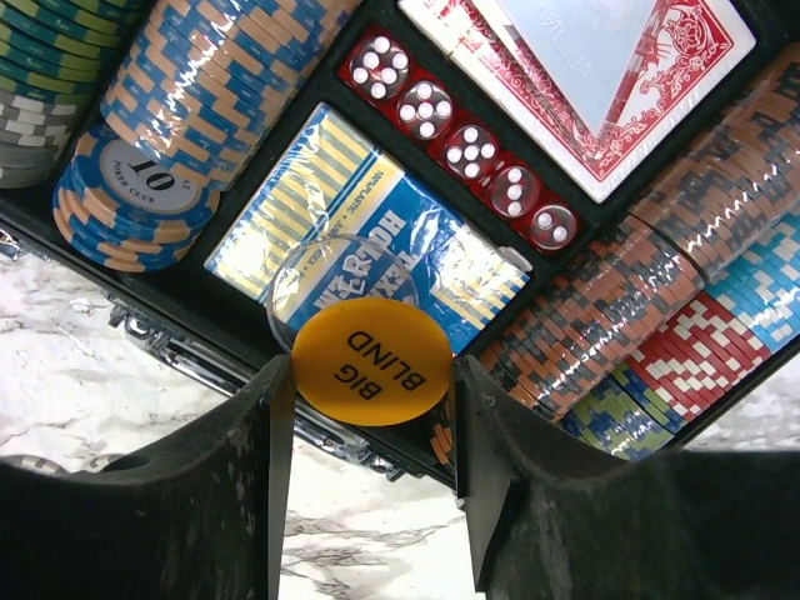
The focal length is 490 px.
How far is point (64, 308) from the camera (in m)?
0.190
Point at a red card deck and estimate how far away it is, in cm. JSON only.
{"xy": [688, 63], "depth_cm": 14.9}
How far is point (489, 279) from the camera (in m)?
0.170
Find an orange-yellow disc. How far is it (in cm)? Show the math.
Position in the image: (370, 356)
Opposite edges: (293, 369), (451, 354)
Apparent size = sqrt((451 - 293)^2 + (369 - 354)^2) = 159 px
True size ≈ 4.5 cm
Distance = focal length * true size / apparent size = 490 * 4.5 / 159 = 13.9 cm
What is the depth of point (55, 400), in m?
0.207
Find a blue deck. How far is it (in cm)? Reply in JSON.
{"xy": [411, 243], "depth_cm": 16.2}
